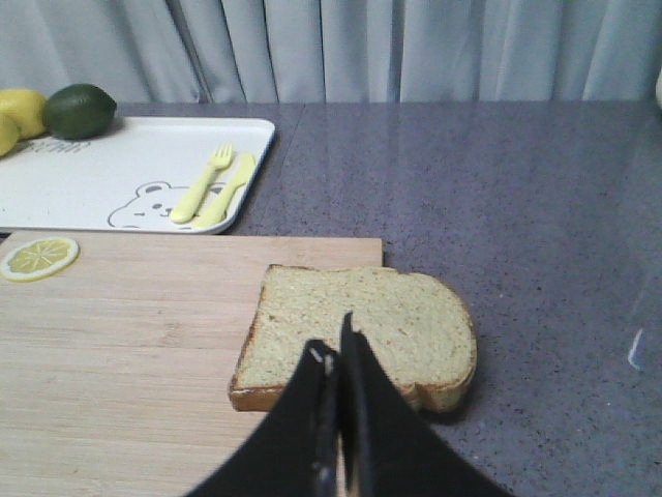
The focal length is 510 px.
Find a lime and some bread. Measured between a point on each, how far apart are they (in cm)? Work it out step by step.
Lime: at (79, 111), depth ≈ 62.5 cm
Bread: at (415, 321), depth ≈ 32.7 cm
Offset in the image plane ≈ 41.4 cm
Depth offset = 62.5 - 32.7 = 29.8 cm
Distance = sqrt(offset in the image plane^2 + depth offset^2) = sqrt(41.4^2 + 29.8^2) = 51.0 cm
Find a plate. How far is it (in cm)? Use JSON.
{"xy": [116, 181], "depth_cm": 56.0}
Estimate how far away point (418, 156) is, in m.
0.59
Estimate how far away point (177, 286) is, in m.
0.39
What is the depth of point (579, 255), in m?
0.43
